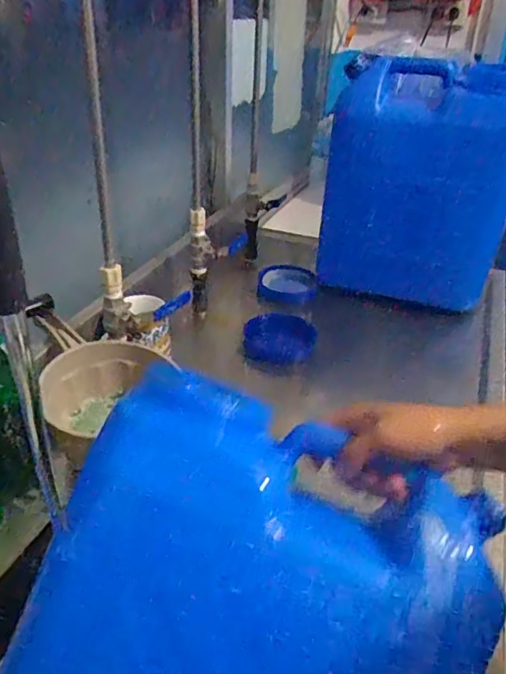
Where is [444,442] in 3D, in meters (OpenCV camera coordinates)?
(0.148, 0.082, 0.403)

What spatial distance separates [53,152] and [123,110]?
0.447 feet

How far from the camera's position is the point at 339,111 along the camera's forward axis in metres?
0.997

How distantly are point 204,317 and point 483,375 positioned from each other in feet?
1.705

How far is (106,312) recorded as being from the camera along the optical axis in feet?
2.263

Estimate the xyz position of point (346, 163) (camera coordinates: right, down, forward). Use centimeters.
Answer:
(20.1, -37.2, 112.2)

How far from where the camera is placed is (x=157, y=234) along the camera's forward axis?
1.037 meters

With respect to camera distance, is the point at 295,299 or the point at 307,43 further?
the point at 307,43

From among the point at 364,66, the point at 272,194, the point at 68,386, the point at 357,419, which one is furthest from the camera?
the point at 272,194

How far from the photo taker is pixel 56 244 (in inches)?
33.80

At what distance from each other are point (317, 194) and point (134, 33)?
3.110 ft

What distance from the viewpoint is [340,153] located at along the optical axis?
43.20 inches

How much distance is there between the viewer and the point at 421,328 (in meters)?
0.976

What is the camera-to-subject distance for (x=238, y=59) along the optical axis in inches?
40.60

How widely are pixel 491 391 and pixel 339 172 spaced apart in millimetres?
555

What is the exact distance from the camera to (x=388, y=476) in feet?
1.360

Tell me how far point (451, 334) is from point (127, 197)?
0.650 metres

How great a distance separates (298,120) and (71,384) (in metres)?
1.060

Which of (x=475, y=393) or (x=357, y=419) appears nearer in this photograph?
(x=357, y=419)

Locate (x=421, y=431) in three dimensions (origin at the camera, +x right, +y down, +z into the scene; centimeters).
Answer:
(13.0, 7.3, 40.5)

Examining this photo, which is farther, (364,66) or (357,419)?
(364,66)

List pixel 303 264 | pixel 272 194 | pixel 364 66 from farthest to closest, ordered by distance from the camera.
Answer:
pixel 272 194, pixel 303 264, pixel 364 66
